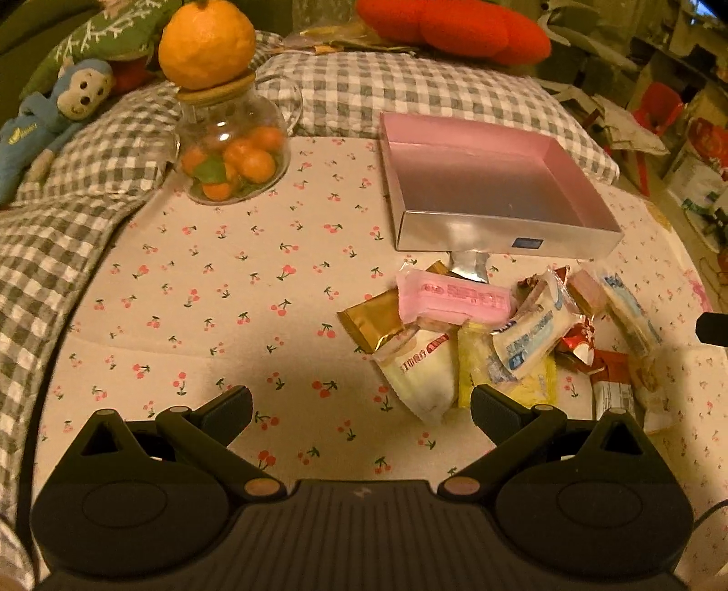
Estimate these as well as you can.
- Distance (the pink box at [482, 182], the table at [191, 291]) (cm): 34
- Distance (the spot at [542, 178], the spot at [210, 196]) (cm): 42
- Distance (the spot at [390, 510], the spot at [446, 55]) (cm): 66
- Distance (the spot at [429, 475], the spot at [190, 313]) (cm): 22
